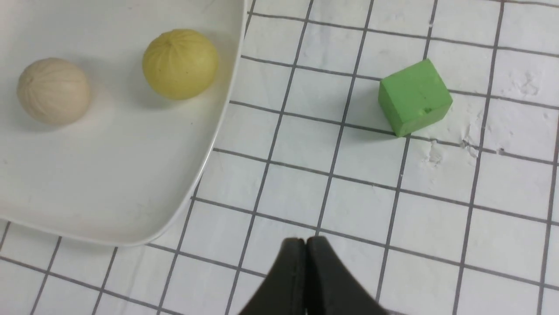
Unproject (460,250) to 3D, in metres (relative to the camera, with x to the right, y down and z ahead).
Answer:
(0.113, 0.057, 0.262)

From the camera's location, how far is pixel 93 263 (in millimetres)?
303

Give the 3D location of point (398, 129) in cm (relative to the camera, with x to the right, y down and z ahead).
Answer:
(7.6, -2.4, 27.3)

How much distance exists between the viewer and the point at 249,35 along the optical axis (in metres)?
0.333

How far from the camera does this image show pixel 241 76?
0.323 meters

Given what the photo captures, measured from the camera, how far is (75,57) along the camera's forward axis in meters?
0.343

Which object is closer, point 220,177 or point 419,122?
point 419,122

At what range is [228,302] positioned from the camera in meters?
0.278

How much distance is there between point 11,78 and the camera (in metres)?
0.351

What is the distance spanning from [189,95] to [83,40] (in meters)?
0.129

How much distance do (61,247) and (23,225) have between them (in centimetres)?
4.3

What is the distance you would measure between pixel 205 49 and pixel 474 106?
0.646ft

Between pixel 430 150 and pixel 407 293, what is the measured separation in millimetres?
100

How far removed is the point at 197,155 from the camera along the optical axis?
0.301 m

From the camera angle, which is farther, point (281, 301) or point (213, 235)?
point (213, 235)

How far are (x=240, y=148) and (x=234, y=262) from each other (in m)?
0.086

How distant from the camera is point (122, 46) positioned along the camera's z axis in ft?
1.107

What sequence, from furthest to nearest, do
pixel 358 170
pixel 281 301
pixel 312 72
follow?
pixel 312 72
pixel 358 170
pixel 281 301

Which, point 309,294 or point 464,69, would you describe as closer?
point 309,294

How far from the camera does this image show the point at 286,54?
1.056 feet

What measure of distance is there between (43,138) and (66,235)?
0.306ft

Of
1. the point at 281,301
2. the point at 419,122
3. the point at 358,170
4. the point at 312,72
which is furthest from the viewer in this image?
the point at 312,72

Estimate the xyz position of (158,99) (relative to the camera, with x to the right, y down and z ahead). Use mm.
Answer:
(-104, -53, 319)
